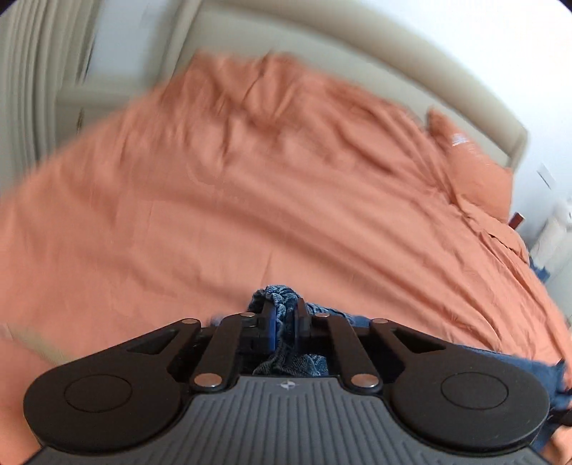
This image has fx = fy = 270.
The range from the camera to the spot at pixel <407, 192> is 731 mm.
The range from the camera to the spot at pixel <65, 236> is 226 mm.
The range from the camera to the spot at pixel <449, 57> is 888 mm.
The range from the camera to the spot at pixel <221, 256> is 302 mm.
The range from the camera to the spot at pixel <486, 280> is 563 mm.
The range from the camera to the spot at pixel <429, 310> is 384 mm.
